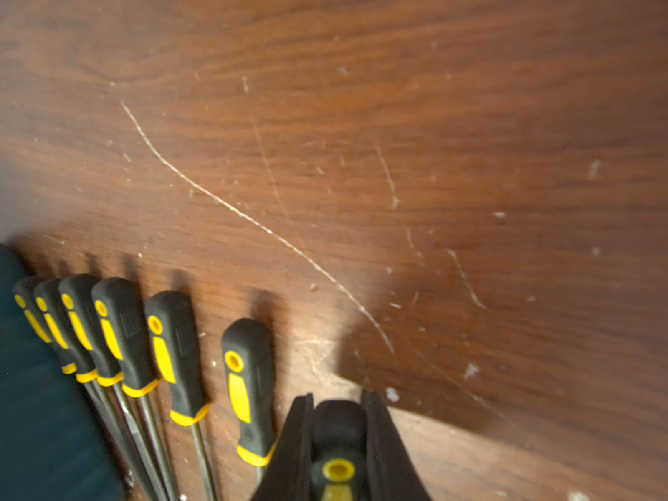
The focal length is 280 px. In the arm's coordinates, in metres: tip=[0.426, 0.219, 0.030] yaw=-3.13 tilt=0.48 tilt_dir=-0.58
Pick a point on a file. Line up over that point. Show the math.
File: at (338, 437)
Where the gripper would land: (348, 392)
Gap right in the image ≈ 0.007 m, ignoring height (the point only appears left of the landing spot because of the viewpoint)
Gap up in the image ≈ 0.011 m, ignoring height (the point only appears below the landing spot because of the viewpoint)
Image right, in the arm's axes = (cos(yaw), sin(yaw)) = (cos(-3.13), sin(-3.13)) = (-1.000, -0.012)
Image up, in the arm's axes = (-sin(yaw), cos(yaw)) = (0.012, -1.000)
Move = gap right * image right + gap up * image up = 0.007 * (-1.000, -0.012) + 0.011 * (0.012, -1.000) = (-0.007, -0.011) m
New position = tip + move = (0.426, 0.219) + (-0.007, -0.011) = (0.419, 0.208) m
Distance to move = sqrt((-0.007)^2 + (-0.011)^2) = 0.013 m
Lined up before moving (within 0.02 m)? 0.013 < 0.02, so yes
